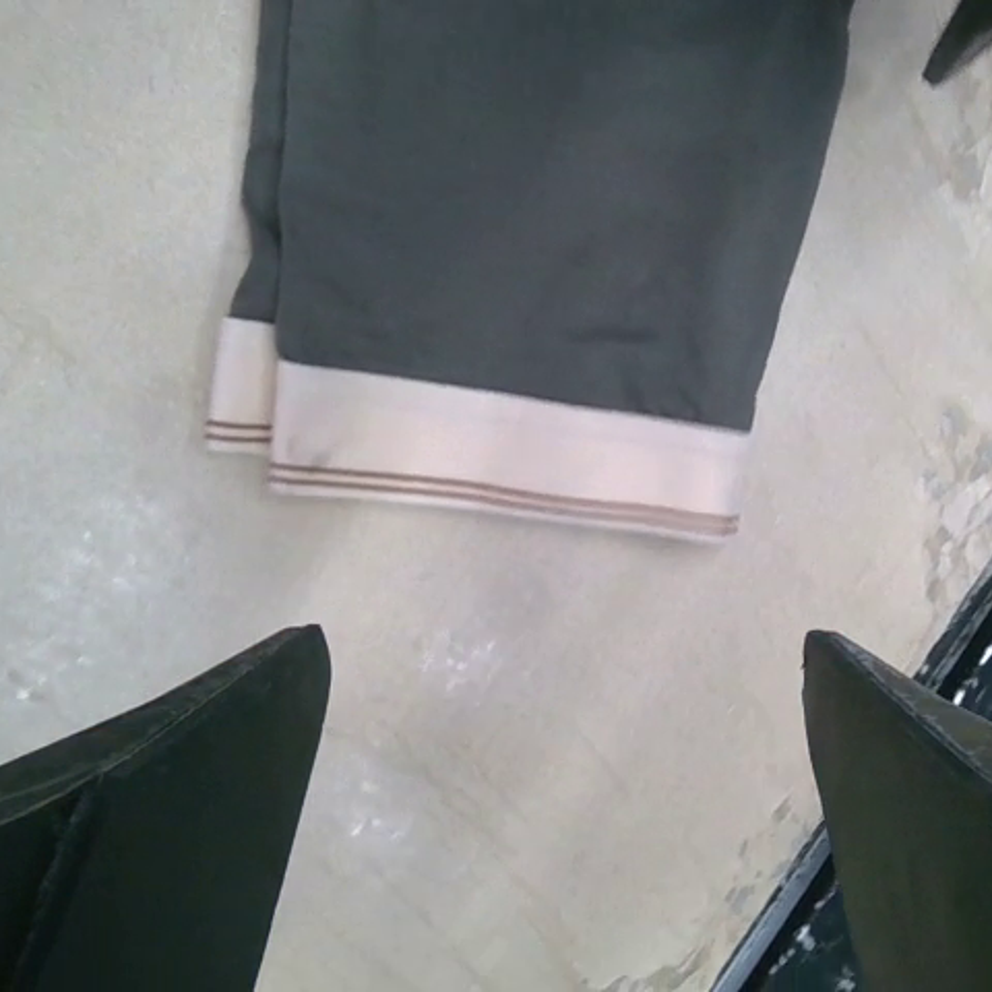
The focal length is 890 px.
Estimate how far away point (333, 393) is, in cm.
25.1
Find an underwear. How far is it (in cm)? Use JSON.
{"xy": [532, 174], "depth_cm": 25.8}
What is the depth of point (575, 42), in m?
0.26
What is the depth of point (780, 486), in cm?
30.8
